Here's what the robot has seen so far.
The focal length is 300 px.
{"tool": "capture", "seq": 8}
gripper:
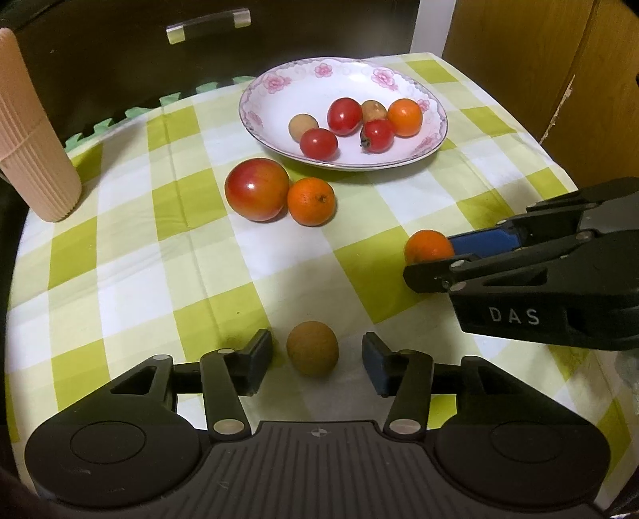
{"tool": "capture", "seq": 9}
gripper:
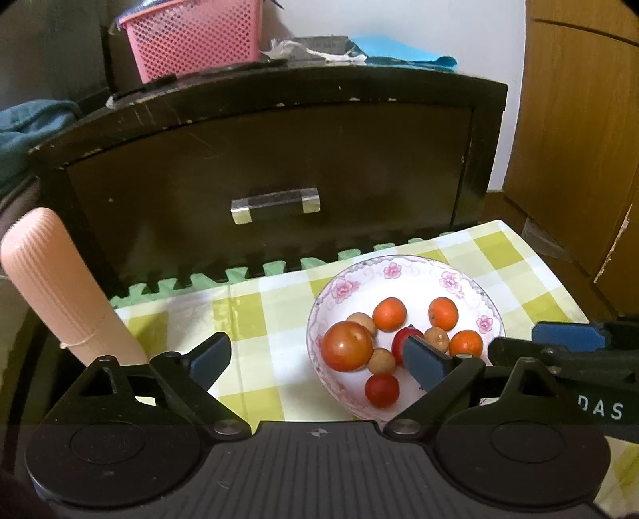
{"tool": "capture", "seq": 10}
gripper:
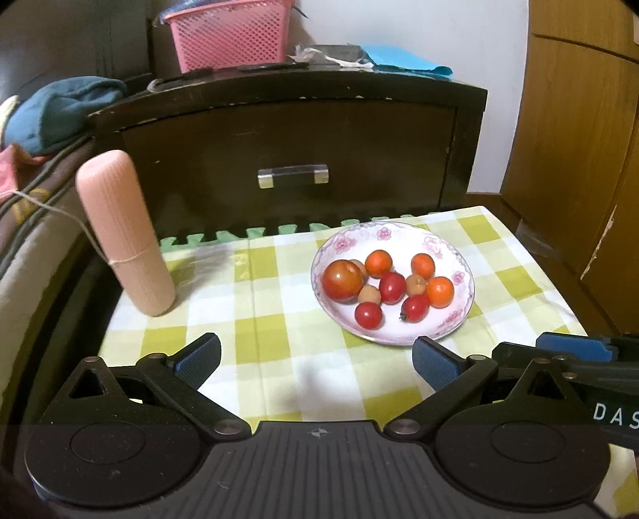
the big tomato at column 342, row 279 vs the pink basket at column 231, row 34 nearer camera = big tomato
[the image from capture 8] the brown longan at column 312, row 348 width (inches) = 1
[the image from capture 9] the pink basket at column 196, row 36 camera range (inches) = 13
